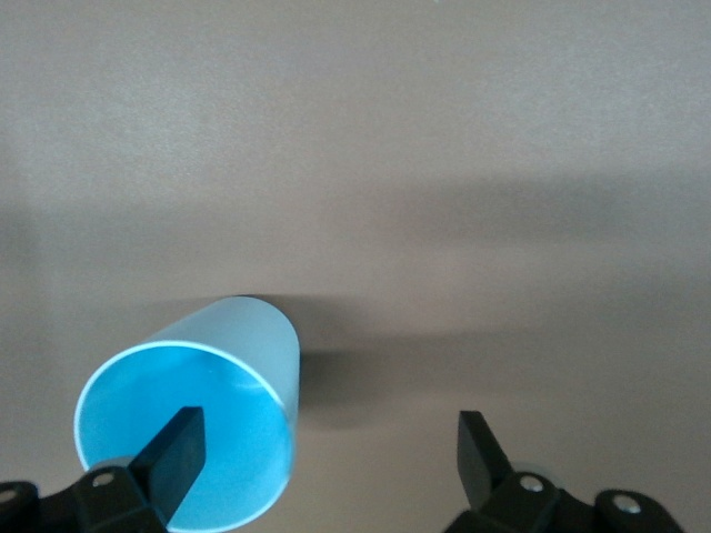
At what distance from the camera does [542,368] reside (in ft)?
0.75

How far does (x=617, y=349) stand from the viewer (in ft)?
0.74

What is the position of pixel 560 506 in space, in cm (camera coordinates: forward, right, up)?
(9.9, 4.7, -5.5)

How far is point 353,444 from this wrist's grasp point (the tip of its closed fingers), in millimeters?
86

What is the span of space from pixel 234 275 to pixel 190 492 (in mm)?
99

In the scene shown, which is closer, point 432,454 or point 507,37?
point 507,37

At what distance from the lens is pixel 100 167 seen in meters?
0.21

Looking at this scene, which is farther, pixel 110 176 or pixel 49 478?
pixel 49 478

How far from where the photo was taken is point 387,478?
24.7cm

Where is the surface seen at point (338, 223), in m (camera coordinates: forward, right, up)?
(0.212, -0.010, 0.023)

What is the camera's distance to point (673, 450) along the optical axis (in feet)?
0.79

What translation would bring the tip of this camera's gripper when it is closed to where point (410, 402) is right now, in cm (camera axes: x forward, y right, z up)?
(7.1, 3.8, -0.9)

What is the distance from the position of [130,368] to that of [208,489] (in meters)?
0.06

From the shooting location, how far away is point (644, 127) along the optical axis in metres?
0.20

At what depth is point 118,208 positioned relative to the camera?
0.21m

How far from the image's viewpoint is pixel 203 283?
0.22 m

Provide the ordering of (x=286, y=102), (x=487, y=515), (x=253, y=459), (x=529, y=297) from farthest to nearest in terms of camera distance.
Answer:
(x=529, y=297), (x=286, y=102), (x=253, y=459), (x=487, y=515)

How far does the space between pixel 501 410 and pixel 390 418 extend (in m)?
0.06

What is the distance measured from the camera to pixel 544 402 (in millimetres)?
235

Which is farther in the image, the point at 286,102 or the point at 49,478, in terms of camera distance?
the point at 49,478

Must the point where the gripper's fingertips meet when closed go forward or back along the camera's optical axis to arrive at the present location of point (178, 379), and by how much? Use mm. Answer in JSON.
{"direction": "forward", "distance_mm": 38}

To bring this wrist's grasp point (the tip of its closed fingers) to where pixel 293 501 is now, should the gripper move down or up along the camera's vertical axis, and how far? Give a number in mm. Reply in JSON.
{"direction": "down", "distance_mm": 73}

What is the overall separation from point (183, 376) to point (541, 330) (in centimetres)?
18.2

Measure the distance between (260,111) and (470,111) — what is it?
98 millimetres

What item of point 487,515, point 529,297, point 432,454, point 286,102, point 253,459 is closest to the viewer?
point 487,515

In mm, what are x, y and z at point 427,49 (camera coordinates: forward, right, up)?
(193, 31, 100)

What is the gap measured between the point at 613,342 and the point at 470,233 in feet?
0.32
